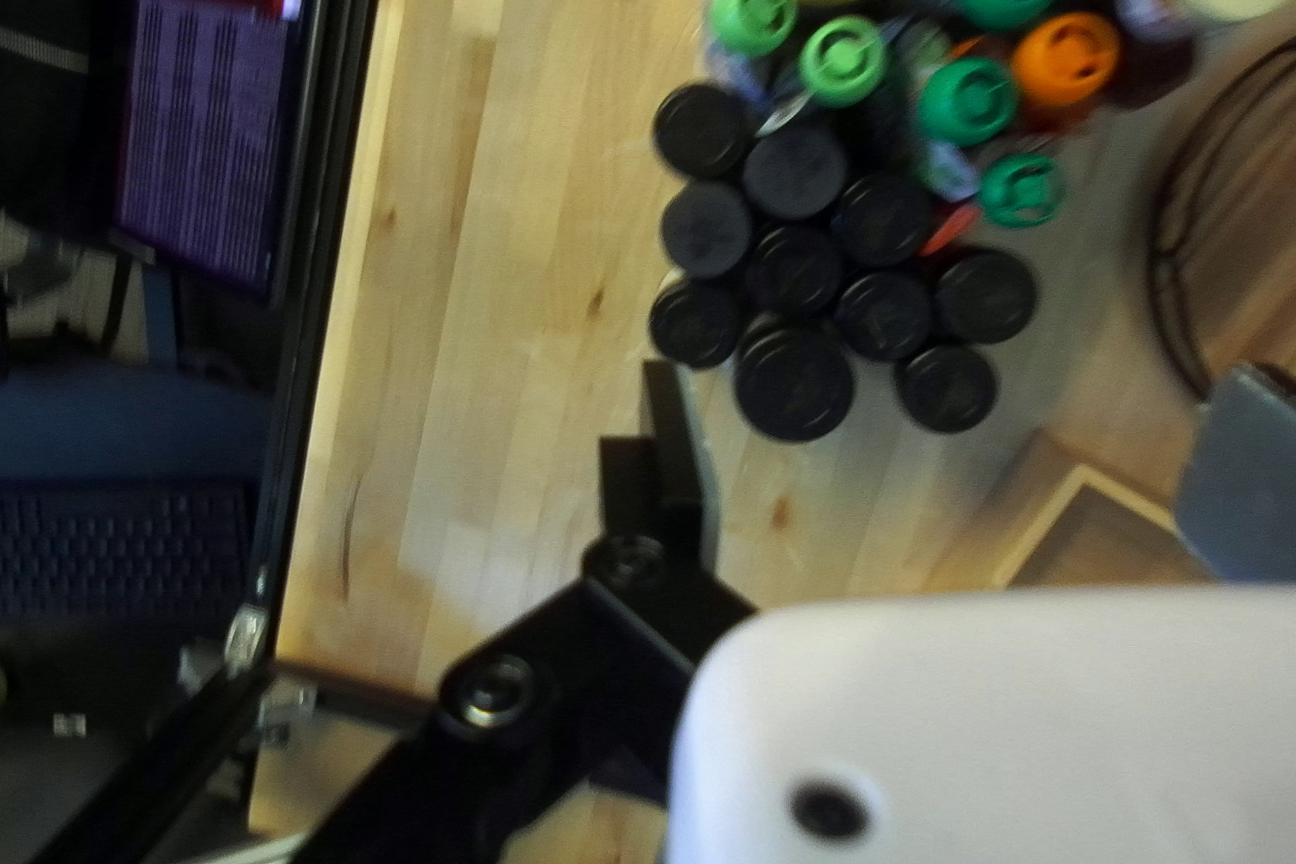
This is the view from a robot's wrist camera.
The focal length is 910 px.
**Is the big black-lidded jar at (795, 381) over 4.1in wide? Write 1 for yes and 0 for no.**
0

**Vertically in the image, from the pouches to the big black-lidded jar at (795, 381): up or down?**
down

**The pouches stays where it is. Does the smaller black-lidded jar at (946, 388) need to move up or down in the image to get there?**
up

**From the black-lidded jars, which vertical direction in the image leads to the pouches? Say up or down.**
up

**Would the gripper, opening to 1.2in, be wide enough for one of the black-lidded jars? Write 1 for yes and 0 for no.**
0

